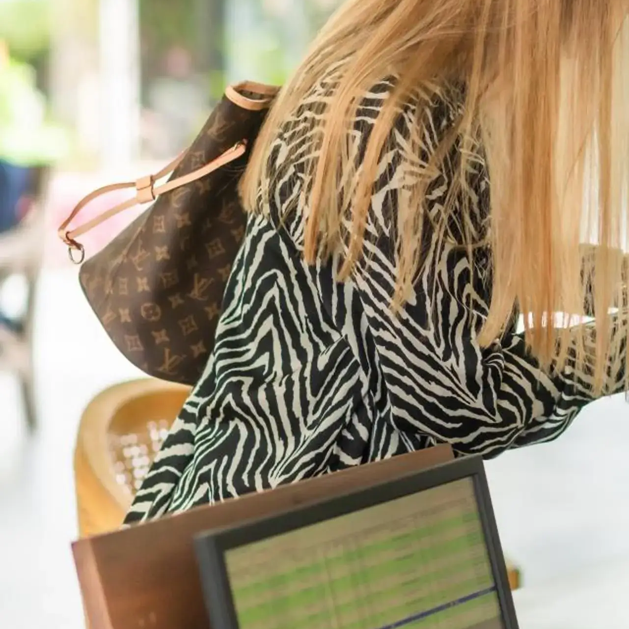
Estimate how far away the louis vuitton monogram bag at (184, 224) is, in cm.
344.5
